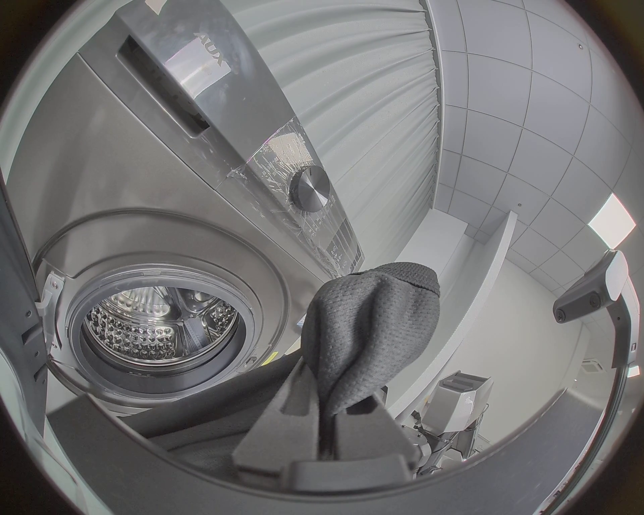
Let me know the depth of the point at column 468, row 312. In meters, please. I'd say 1.35m.
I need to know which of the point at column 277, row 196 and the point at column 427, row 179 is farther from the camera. That's the point at column 427, row 179.
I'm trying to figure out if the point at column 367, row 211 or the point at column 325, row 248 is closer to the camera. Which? That would be the point at column 325, row 248.
